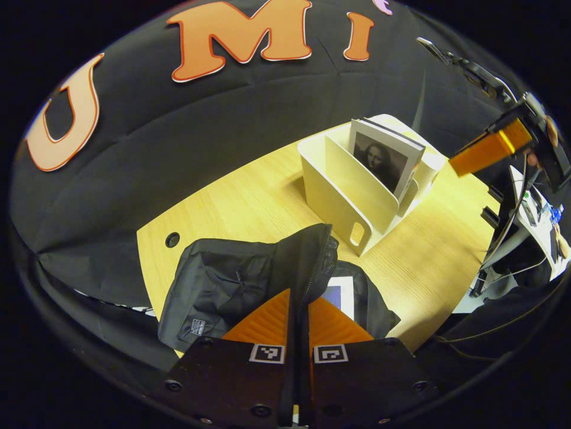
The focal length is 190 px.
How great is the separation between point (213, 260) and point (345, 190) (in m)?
0.359

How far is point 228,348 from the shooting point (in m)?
0.062

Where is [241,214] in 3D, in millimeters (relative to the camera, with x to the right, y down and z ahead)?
(-120, -1, 510)

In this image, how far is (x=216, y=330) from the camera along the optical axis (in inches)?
10.39

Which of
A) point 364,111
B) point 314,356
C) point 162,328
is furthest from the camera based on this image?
point 364,111

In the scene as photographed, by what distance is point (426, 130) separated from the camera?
69.6 centimetres

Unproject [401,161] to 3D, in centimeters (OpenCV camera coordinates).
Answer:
(21.5, -11.4, 29.4)

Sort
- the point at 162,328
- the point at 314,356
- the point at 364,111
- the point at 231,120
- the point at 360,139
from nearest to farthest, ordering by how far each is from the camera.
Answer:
the point at 314,356 < the point at 162,328 < the point at 360,139 < the point at 231,120 < the point at 364,111

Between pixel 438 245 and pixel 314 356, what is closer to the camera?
pixel 314 356

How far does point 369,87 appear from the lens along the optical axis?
50.1cm

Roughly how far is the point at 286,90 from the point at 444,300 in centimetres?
74.9

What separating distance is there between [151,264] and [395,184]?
673 mm

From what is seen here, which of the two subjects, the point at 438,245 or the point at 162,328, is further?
the point at 438,245

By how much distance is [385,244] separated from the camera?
400mm

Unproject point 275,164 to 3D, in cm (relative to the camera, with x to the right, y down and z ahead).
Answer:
(-3.6, -19.2, 61.8)

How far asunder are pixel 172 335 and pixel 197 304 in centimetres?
9.7

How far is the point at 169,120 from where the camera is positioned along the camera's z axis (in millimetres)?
339

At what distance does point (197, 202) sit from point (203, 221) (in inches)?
3.53

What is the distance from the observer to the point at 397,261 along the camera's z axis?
36.8 centimetres

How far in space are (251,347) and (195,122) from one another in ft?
1.664

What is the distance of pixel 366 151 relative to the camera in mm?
359

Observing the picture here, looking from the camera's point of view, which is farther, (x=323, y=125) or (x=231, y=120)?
(x=323, y=125)

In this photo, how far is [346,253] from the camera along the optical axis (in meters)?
0.403
